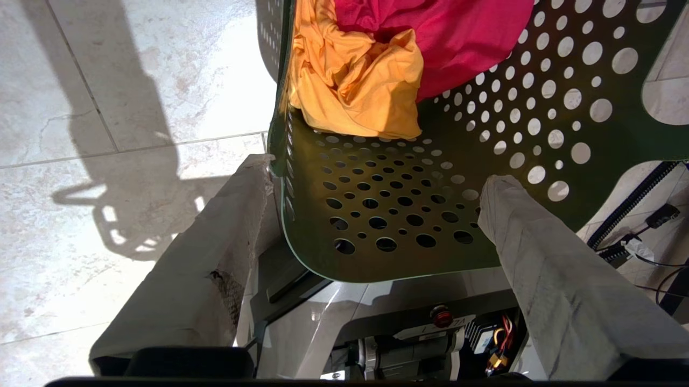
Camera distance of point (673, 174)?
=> Approx. 33.8 in
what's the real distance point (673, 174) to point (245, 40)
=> Approx. 41.0 in
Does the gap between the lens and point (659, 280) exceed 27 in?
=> Yes
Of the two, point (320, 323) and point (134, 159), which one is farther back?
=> Point (134, 159)
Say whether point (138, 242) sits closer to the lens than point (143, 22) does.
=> No
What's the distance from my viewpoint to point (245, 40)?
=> Approx. 19.2 in
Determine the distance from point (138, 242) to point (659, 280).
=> Approx. 53.7 in
